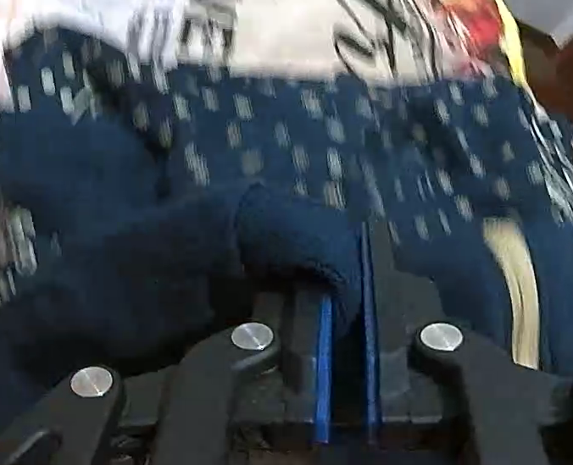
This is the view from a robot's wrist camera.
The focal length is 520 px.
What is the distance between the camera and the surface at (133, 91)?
About 11.5 in from the camera.
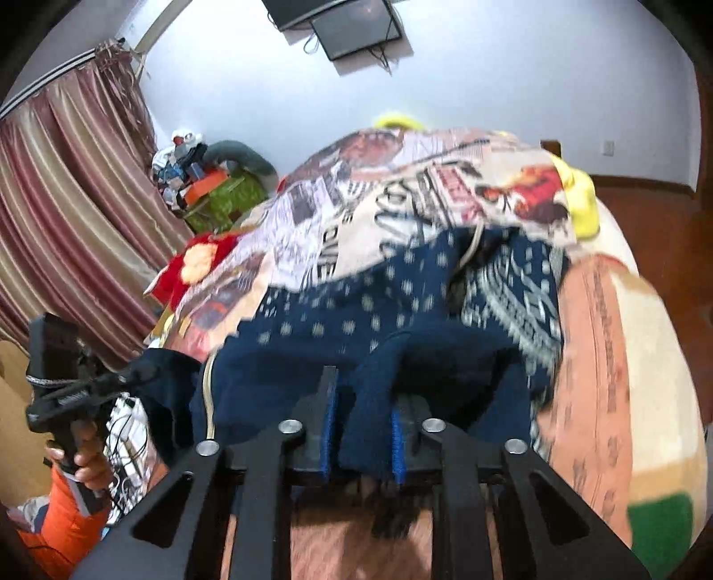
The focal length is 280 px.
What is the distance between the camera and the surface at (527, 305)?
About 7.8 in from the camera.
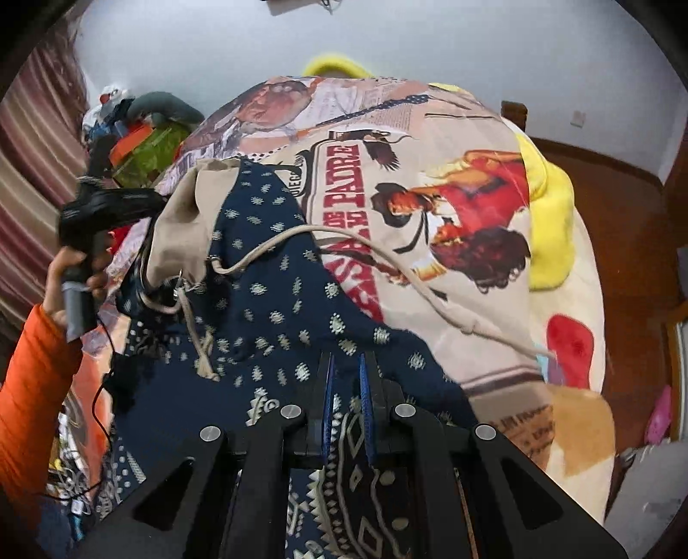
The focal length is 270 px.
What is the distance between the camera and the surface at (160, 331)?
About 10.7 in from the camera.
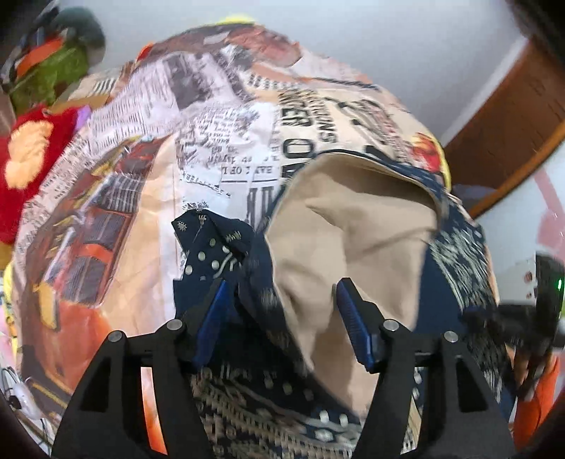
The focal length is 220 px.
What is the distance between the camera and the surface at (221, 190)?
About 9.9 in from the camera.
